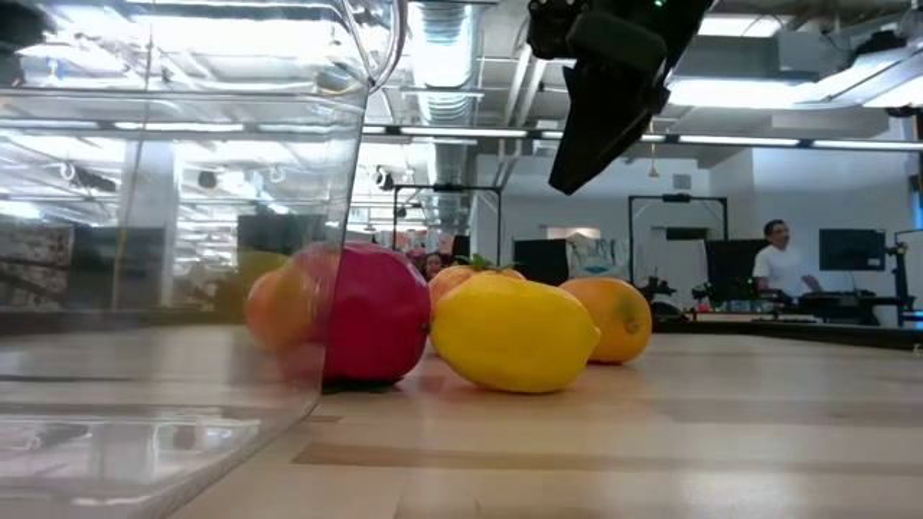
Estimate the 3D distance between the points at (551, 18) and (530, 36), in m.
0.024
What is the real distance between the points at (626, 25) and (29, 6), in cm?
29.7
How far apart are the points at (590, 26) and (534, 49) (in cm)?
11.5
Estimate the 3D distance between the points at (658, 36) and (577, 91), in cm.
6.4
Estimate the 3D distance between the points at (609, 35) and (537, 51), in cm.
12.9
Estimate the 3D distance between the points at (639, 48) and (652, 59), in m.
0.010
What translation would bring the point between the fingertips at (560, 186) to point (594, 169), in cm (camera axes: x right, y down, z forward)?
3.3, -1.7, 2.0
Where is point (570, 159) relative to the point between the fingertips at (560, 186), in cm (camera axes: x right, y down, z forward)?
-0.2, -1.3, -4.1
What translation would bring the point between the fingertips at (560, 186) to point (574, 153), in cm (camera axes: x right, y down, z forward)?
0.1, -1.6, -4.4
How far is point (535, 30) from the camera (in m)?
0.342
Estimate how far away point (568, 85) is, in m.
0.309
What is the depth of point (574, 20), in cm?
26.9
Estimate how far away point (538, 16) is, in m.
0.341
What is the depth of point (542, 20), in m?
0.332
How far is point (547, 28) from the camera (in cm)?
33.9
